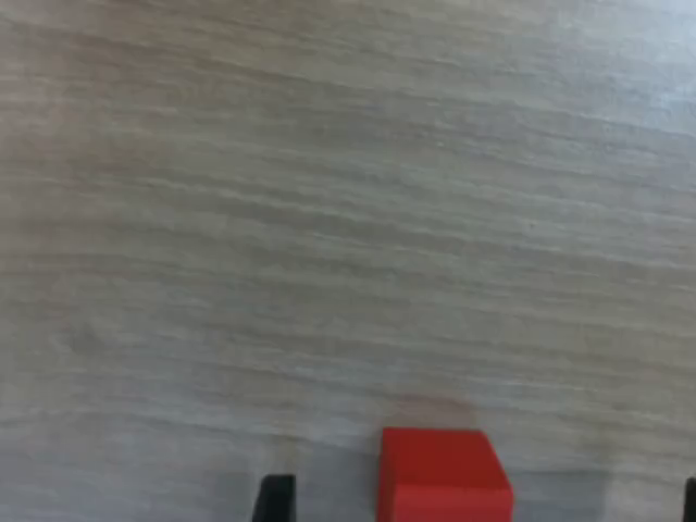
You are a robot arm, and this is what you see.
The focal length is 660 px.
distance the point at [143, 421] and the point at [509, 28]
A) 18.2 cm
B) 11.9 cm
B
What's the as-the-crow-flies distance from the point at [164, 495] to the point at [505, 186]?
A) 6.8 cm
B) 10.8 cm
B
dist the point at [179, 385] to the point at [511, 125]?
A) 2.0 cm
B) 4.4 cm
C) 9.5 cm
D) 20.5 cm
C
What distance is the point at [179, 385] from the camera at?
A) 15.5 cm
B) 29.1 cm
A
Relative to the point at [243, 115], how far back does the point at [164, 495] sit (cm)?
2.2 cm.
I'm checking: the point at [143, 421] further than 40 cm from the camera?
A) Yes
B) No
B
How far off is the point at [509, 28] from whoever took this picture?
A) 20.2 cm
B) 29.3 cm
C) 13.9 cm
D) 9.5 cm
C
